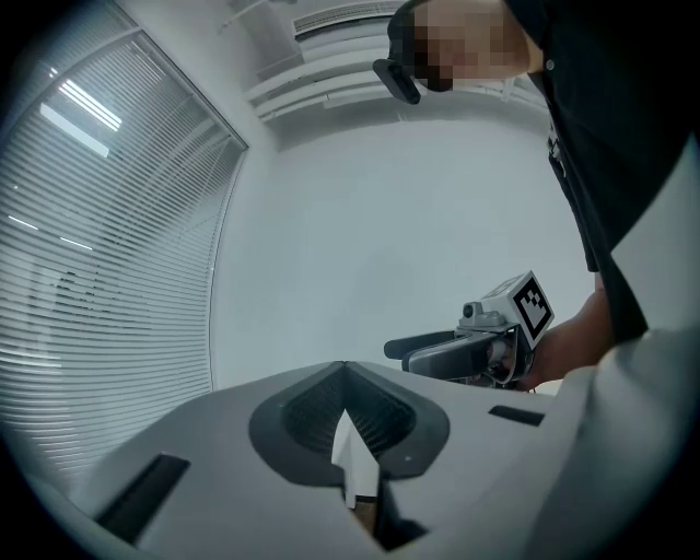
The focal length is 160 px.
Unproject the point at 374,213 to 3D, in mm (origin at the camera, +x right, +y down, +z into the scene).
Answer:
(137, -352, 828)

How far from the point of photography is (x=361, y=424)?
0.084m

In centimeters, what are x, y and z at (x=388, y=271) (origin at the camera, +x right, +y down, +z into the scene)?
(18.6, -4.0, 75.1)

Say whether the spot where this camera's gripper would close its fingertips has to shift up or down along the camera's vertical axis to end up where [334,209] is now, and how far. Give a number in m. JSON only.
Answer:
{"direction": "up", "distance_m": 0.454}

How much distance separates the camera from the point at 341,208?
2.874 feet

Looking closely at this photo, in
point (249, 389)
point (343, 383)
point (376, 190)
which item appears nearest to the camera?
point (249, 389)

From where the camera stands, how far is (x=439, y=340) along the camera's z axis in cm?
21.2

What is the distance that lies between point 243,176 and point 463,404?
1.357 metres

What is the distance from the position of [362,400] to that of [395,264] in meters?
0.717

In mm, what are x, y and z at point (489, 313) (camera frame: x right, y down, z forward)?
(172, 40, 164)

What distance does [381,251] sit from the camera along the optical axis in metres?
0.779

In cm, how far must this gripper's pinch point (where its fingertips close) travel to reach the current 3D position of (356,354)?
65.6

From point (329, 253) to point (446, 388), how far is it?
803 mm

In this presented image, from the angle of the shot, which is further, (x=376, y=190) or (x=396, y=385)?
(x=376, y=190)

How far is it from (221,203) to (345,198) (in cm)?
72.5

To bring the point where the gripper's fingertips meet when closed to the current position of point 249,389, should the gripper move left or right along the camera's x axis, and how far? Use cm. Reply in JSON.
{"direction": "left", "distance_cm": 5.5}

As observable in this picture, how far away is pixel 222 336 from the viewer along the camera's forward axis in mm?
731

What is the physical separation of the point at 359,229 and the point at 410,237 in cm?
26.2

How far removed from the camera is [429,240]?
2.439 ft

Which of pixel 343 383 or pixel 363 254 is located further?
pixel 363 254

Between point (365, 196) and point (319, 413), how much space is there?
0.965 m

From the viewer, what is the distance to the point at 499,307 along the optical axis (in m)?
0.152

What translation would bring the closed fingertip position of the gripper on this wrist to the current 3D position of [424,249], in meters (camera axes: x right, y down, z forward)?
(0.356, -0.199, 0.628)

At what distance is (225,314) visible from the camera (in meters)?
0.773

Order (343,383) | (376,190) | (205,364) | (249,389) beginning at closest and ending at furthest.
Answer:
1. (249,389)
2. (343,383)
3. (205,364)
4. (376,190)

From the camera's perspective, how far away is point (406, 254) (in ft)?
2.465
